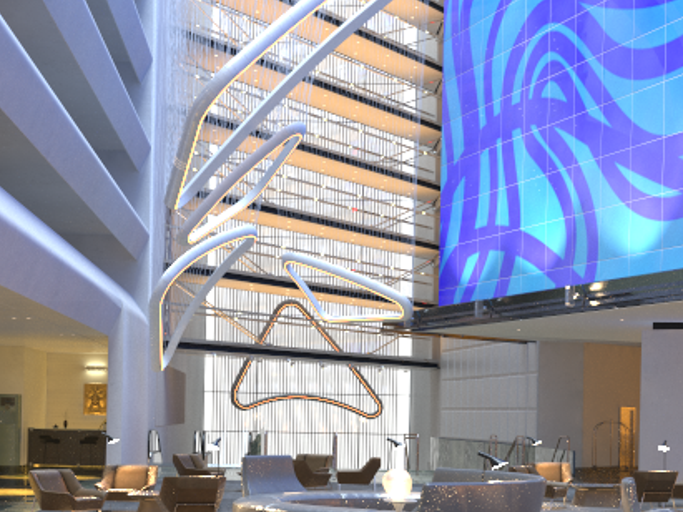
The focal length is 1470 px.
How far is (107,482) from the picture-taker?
77.2 feet

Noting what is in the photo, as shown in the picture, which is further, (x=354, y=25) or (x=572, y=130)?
(x=572, y=130)

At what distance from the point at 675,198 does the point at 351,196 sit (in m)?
26.0

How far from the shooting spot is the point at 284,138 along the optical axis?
33967mm

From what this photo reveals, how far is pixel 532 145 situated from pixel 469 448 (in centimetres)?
2089

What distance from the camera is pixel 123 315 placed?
3558 cm

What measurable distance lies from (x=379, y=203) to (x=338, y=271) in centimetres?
1793

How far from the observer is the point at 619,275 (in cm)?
3561

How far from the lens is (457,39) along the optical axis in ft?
149

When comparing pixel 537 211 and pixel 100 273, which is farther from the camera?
pixel 537 211

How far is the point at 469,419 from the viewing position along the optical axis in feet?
192

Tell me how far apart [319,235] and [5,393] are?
20237 millimetres

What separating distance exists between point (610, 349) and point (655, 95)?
1843cm

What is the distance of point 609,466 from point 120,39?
2276 cm

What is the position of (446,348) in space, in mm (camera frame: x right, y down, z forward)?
(4461, 3954, 63031)

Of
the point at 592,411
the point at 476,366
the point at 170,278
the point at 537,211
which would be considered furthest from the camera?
the point at 476,366

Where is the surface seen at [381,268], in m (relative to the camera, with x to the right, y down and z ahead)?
(1.61, 0.54, 60.38)

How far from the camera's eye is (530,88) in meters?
40.7

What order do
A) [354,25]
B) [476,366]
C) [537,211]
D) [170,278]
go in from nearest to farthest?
[354,25], [170,278], [537,211], [476,366]

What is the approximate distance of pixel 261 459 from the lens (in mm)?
22700

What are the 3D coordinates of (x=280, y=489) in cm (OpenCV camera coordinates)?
(-96, 365, 2280)

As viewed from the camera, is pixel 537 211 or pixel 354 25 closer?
pixel 354 25

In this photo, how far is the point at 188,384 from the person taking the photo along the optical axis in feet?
207
